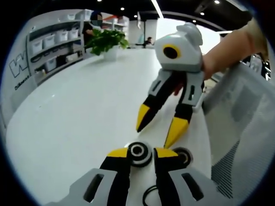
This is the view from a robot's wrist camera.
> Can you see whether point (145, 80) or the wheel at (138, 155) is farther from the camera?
point (145, 80)
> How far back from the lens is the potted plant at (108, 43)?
542 mm
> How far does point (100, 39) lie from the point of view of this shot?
498 mm
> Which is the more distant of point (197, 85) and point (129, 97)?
point (129, 97)
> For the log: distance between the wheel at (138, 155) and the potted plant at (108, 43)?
733 mm
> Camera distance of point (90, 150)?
131 mm
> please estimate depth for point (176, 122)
117 mm
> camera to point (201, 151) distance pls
129 mm
